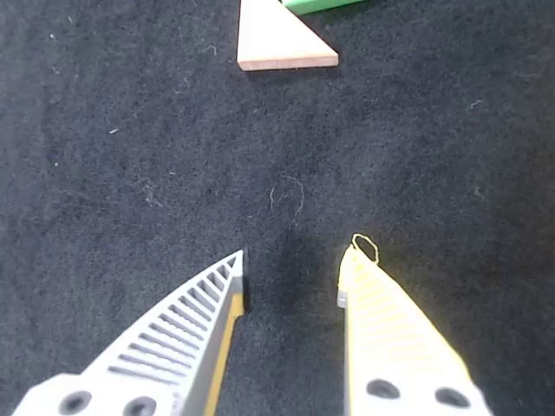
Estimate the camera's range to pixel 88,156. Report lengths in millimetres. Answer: 168 millimetres
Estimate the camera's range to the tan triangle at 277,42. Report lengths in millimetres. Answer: 144 millimetres
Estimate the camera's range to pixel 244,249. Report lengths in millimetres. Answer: 149 millimetres
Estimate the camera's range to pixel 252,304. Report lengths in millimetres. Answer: 147 millimetres
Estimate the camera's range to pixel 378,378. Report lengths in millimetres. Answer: 75 millimetres
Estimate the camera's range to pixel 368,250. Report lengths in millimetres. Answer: 138 millimetres
